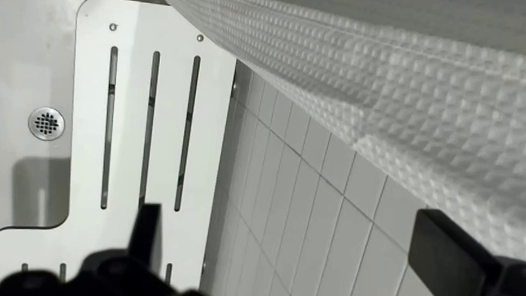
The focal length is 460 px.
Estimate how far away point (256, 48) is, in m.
0.439
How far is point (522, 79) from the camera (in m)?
0.187
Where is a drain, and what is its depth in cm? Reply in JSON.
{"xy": [45, 121], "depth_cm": 144.4}
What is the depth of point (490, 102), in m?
0.203
